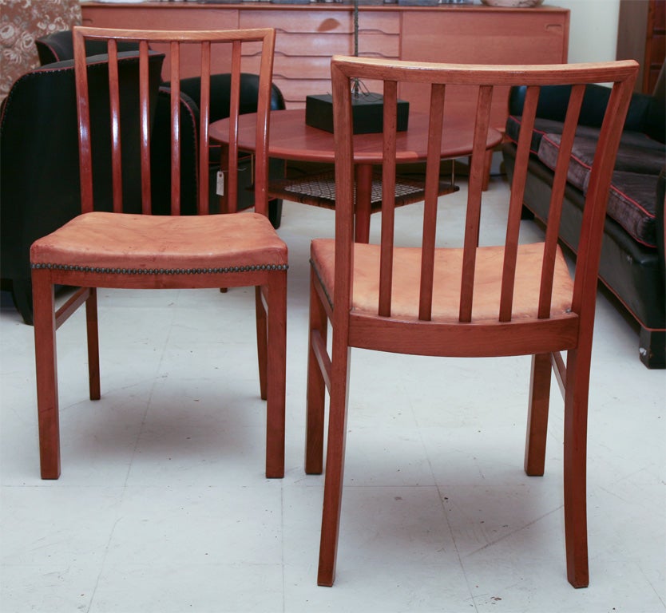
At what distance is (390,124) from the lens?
1.32 metres

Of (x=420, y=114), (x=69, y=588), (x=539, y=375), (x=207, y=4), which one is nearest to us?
(x=69, y=588)

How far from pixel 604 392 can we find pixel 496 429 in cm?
40

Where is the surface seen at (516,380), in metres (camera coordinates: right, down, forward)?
(0.50, 0.20, 2.43)

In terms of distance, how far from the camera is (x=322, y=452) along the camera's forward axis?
1.93 metres

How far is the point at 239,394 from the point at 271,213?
1.64 m

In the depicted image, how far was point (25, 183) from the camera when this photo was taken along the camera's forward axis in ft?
8.36

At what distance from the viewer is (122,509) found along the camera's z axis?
1.78 metres

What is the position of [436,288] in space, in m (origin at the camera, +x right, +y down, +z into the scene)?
(0.18, -0.03, 1.59)

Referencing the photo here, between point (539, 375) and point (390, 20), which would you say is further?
point (390, 20)

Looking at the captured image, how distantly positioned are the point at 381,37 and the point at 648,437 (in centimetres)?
321

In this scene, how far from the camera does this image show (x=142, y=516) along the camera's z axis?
1764mm

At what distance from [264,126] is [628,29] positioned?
3.61m

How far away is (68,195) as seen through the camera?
8.57ft

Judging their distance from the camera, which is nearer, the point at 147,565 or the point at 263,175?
the point at 147,565

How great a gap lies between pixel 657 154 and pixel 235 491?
2220mm

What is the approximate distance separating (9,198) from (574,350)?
176 cm

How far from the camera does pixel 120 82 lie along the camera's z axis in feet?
7.92

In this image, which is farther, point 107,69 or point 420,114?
point 420,114

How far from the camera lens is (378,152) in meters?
2.59

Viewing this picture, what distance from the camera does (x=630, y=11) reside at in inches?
195

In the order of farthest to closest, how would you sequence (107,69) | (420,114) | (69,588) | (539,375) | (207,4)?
(207,4), (420,114), (107,69), (539,375), (69,588)

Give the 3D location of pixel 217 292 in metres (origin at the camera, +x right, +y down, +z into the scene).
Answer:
(-0.40, -0.05, 3.14)
